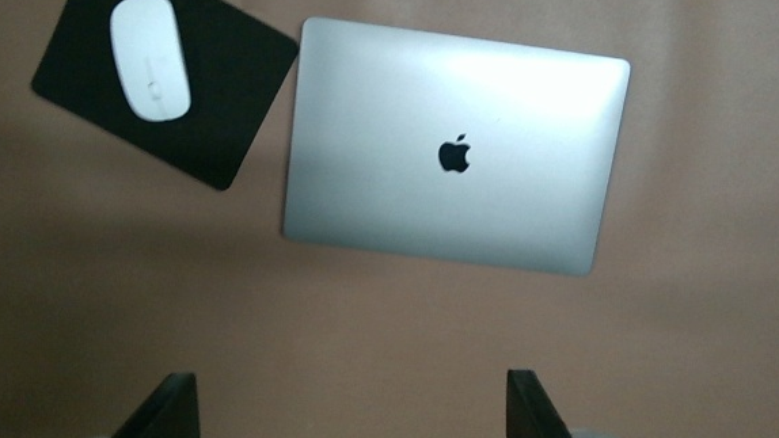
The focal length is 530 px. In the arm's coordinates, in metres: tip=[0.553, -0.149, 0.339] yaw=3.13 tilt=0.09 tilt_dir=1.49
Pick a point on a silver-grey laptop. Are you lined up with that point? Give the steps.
Silver-grey laptop: at (445, 147)
Spot straight below the gripper: (379, 184)
Offset right in the image ≈ 0.063 m
Offset up in the image ≈ 0.035 m
Image right, in the arm's axes = (cos(yaw), sin(yaw)) = (cos(3.13), sin(3.13)) = (-1.000, 0.012)
Image up, in the arm's axes = (-sin(yaw), cos(yaw)) = (-0.012, -1.000)
Move = offset right * image right + offset up * image up = 0.063 * (-1.000, 0.012) + 0.035 * (-0.012, -1.000) = (-0.063, -0.034) m
Target = tip + move = (0.553, -0.149) + (-0.063, -0.034) = (0.490, -0.183) m
Distance to move = sqrt((-0.063)^2 + (-0.034)^2) = 0.072 m
Lined up (within 0.02 m)? 0.072 >= 0.02, so no
